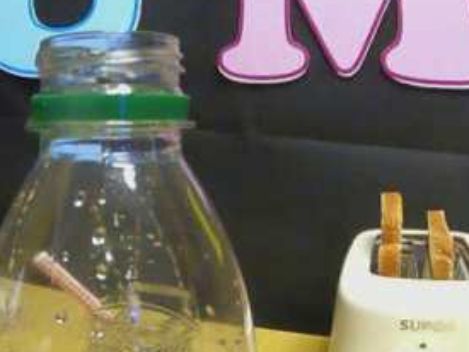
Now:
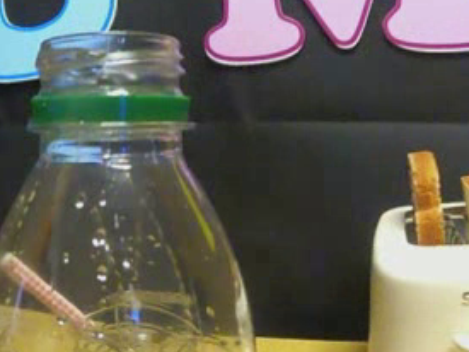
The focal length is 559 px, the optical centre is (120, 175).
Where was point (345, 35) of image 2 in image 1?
[346, 63]
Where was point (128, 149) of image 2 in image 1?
moved
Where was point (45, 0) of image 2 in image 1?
[72, 3]
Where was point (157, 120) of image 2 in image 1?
moved
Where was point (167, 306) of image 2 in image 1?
moved
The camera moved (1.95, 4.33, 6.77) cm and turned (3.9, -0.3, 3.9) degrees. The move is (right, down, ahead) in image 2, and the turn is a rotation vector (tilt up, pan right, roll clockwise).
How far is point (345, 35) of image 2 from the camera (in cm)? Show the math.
In image 1: (346, 63)
Lens distortion: too large to triangulate
Estimated depth ~ 53.0 cm
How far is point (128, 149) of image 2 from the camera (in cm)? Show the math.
In image 1: it moved, so can't triangulate
Estimated depth ~ 10.3 cm
